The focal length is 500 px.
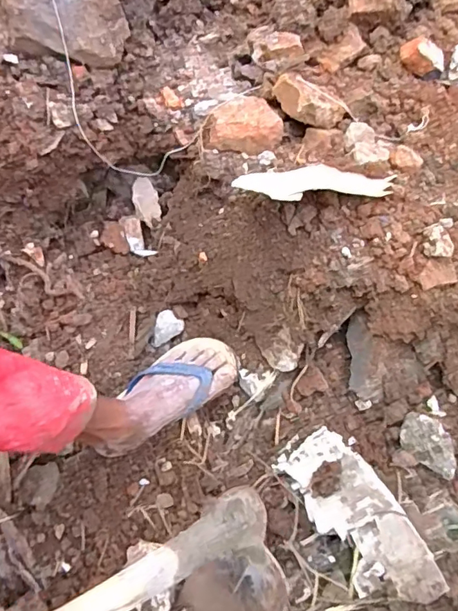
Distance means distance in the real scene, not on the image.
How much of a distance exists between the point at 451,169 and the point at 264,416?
50.2cm

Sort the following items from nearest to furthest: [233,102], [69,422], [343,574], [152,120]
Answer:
[69,422], [343,574], [233,102], [152,120]

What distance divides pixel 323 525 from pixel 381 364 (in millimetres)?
246

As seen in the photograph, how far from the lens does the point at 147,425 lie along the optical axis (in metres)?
0.741

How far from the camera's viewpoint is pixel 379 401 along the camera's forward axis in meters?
0.774

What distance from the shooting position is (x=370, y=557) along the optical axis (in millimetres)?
707

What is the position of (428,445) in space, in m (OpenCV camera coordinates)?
(0.281, 0.197, 0.714)

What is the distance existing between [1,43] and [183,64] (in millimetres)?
313

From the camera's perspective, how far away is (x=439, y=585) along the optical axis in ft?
2.065

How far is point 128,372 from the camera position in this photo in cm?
85.0

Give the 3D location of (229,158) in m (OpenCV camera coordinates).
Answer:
(0.002, -0.236, 0.794)

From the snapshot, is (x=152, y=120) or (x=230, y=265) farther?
(x=152, y=120)

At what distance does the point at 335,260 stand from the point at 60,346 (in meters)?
0.462

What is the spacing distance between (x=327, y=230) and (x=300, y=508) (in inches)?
17.17

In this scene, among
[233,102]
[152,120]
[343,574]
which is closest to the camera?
[343,574]

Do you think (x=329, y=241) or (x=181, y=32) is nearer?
(x=329, y=241)

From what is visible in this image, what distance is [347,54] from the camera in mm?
910

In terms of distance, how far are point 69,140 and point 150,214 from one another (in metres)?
0.202

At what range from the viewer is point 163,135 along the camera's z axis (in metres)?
0.909

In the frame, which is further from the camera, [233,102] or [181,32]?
[181,32]

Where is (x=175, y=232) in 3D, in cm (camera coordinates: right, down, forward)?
(-9.5, -13.0, 89.0)

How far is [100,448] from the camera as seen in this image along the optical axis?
0.758 meters

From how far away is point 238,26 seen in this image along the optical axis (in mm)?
955
